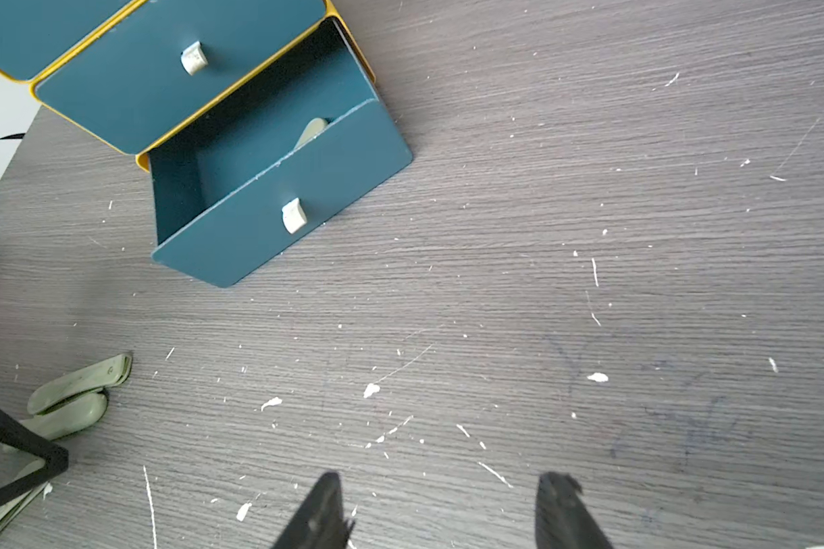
Compared with the jaws, the bottom drawer seen at (228, 171) is off to the left.
The bottom drawer seen at (228, 171) has a depth from the camera of 41 cm.
